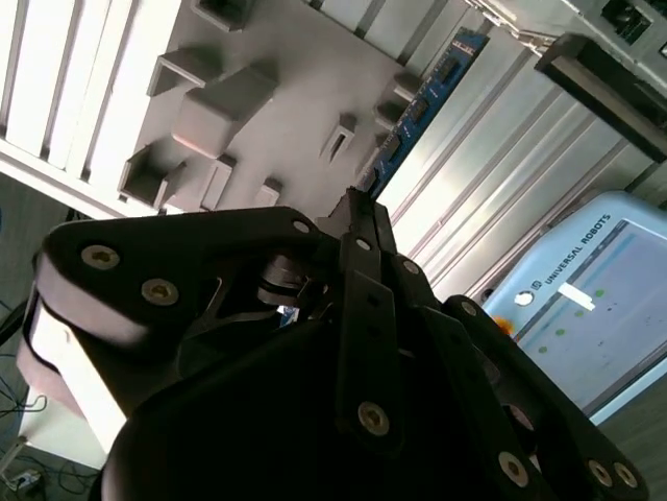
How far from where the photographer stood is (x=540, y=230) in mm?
396

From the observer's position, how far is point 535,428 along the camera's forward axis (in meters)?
0.10

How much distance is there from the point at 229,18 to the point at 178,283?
0.28 m

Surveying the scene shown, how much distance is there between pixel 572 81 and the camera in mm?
201

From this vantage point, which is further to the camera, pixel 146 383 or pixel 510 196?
pixel 510 196

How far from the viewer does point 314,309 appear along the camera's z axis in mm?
114

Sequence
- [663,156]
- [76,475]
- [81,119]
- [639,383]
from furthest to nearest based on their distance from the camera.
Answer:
[76,475]
[639,383]
[81,119]
[663,156]

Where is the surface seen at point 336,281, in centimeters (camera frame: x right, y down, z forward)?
(0.1, 0.9, 10.8)

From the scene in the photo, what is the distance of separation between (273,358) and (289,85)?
301mm

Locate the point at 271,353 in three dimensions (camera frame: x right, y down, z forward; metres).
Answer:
(-0.011, 0.020, 0.078)

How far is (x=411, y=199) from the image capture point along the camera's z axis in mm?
390

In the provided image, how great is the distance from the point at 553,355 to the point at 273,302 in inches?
16.83

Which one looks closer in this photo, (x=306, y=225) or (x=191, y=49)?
(x=306, y=225)

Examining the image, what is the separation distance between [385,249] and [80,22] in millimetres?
341

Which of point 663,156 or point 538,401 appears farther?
point 663,156

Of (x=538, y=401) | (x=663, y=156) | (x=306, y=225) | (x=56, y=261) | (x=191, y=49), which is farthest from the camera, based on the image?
(x=191, y=49)

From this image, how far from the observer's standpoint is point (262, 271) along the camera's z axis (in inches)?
4.45

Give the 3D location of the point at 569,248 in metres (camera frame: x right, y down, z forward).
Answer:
(0.210, 0.002, 0.363)

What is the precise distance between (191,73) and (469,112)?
0.732ft

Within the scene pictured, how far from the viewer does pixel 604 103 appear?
0.20 m

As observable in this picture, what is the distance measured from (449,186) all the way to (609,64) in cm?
20.0

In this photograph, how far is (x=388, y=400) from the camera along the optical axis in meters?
0.07

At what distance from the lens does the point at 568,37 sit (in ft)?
0.64
